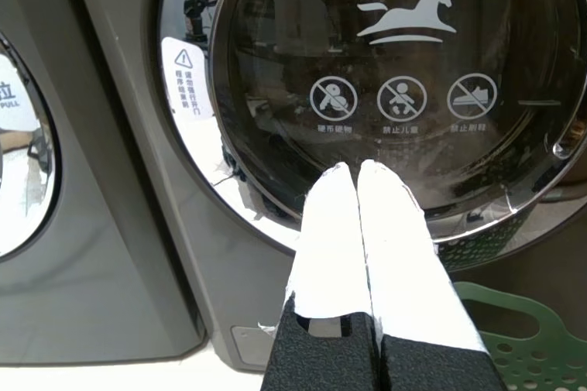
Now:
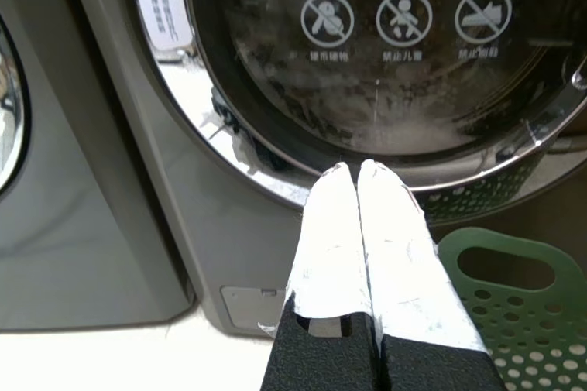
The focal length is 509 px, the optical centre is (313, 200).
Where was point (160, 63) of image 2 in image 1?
[180, 127]
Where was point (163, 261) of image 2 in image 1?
[176, 300]
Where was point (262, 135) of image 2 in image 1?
[268, 191]
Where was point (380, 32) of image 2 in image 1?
[381, 109]
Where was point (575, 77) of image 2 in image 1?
[556, 148]
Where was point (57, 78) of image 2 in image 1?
[87, 140]
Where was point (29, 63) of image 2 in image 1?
[62, 125]
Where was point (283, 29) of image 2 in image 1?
[294, 105]
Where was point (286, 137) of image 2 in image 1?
[294, 196]
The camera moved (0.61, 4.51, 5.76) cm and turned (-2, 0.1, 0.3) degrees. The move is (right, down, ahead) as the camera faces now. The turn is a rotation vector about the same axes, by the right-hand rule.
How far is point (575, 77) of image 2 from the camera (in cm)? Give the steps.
In image 1: (556, 148)
Lens distortion: small
With the camera's turn undone = (556, 148) rotated by (2, -0.1, -0.3) degrees = (556, 129)
Disparity in y = 129 − 77 = 52 px
Pixels from centre = 129 − 200 = -71 px
Depth = (focal length × move down − pixels from centre × move ahead) / disparity = (509 × 4.51 − (-71) × 5.76) / 52 = (2295.59 − (-408.96)) / 52 = 2704.55 / 52 = 52.0 cm
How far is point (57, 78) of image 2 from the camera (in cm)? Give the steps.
In image 1: (87, 140)
Lens distortion: small
With the camera's turn undone = (87, 140) rotated by (2, -0.1, -0.3) degrees = (85, 123)
Disparity in y = 123 − 78 = 45 px
Pixels from centre = 123 − 200 = -77 px
Depth = (focal length × move down − pixels from centre × move ahead) / disparity = (509 × 4.51 − (-77) × 5.76) / 45 = (2295.59 − (-443.52)) / 45 = 2739.11 / 45 = 60.9 cm
